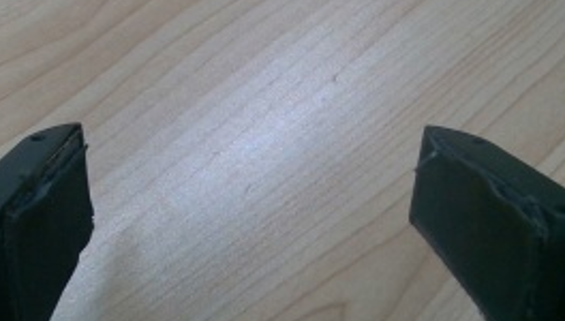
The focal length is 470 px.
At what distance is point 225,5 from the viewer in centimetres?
16.4

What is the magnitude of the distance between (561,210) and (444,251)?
28 mm

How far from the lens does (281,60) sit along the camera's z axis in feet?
0.522

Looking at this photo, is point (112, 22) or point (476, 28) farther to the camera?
point (476, 28)

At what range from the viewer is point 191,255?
0.128 metres

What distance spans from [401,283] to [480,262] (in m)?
0.049

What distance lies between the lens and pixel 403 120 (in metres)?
0.158

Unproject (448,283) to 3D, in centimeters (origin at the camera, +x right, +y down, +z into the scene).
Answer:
(4.6, 3.5, 13.9)

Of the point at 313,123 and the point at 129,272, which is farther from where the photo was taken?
the point at 313,123

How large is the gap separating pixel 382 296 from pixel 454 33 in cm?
10.1

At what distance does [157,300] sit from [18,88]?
0.080 metres

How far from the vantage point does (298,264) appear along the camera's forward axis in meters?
0.133

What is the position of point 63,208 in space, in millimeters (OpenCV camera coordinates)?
(-43, 9, 86)

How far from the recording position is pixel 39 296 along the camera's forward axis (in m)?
0.077

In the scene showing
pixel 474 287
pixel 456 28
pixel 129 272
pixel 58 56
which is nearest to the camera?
pixel 474 287

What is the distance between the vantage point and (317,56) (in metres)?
0.163

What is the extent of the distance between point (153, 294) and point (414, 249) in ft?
0.249

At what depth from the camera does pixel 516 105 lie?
0.554 feet

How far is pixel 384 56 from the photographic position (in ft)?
0.549

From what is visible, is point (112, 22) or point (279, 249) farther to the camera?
point (112, 22)

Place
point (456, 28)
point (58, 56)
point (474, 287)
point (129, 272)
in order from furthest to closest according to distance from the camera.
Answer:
point (456, 28)
point (58, 56)
point (129, 272)
point (474, 287)

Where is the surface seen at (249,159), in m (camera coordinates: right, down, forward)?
(-0.011, 0.000, 0.143)

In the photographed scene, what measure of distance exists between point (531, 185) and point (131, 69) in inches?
4.58
